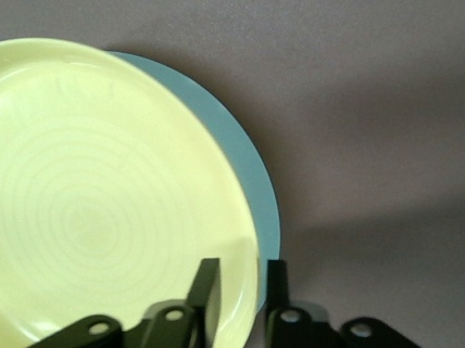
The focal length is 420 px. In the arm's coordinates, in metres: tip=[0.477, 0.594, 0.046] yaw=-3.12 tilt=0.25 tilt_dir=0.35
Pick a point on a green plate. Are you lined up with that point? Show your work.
Green plate: pixel (249, 187)
Spot straight below the gripper: (270, 240)
Offset right in the image ~ -0.010 m
Offset up in the image ~ 0.027 m
Image right, in the arm's axes = (cos(yaw), sin(yaw)) = (cos(-3.12), sin(-3.12)) = (-1.000, -0.022)
Image up, in the arm's axes = (-sin(yaw), cos(yaw)) = (0.022, -1.000)
Move = offset right * image right + offset up * image up = -0.010 * (-1.000, -0.022) + 0.027 * (0.022, -1.000) = (0.011, -0.027) m
Target = tip + move = (0.477, 0.594) + (0.011, -0.027) = (0.488, 0.567) m
Length of the move = sqrt(0.011**2 + (-0.027)**2) = 0.029 m
Lined up (within 0.02 m)? 0.029 >= 0.02, so no
